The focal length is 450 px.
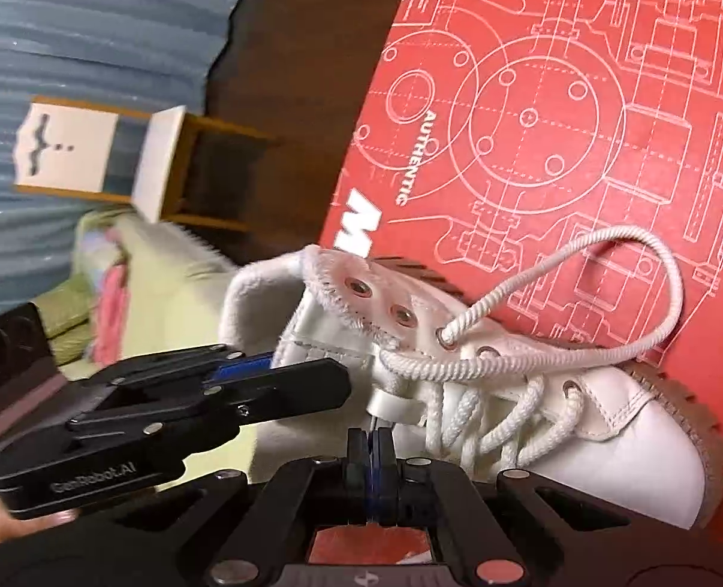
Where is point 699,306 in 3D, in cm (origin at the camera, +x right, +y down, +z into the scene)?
(15.7, 0.1, 16.6)

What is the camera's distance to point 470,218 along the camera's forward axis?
25.9cm

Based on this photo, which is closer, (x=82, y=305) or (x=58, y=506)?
(x=58, y=506)

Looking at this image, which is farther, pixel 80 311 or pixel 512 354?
pixel 80 311

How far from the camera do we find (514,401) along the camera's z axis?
0.143m

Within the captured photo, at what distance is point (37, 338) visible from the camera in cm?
19.0

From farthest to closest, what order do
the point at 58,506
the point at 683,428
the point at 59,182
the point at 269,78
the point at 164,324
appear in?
the point at 269,78 → the point at 59,182 → the point at 164,324 → the point at 683,428 → the point at 58,506

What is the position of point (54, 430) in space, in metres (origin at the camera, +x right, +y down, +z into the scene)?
(-0.122, 0.051, 0.141)

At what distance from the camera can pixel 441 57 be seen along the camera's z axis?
27.6cm

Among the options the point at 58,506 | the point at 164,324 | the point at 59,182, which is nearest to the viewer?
the point at 58,506

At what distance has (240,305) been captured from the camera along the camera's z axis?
0.689ft

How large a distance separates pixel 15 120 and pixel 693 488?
236.9 cm

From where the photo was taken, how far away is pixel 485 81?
252 millimetres

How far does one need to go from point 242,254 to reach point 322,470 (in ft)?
5.565

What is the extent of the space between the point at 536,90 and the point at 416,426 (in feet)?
0.664

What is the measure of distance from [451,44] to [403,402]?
24.9cm

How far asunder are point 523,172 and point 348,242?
14.2cm

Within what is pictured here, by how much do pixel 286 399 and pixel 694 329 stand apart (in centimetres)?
18.5

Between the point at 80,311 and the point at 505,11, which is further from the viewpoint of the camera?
the point at 80,311

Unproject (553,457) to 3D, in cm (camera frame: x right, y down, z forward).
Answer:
(7.2, 6.0, 14.9)

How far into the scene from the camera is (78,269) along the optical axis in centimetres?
184.8

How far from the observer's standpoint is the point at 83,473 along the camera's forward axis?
12.1cm

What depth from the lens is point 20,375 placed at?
0.556 feet
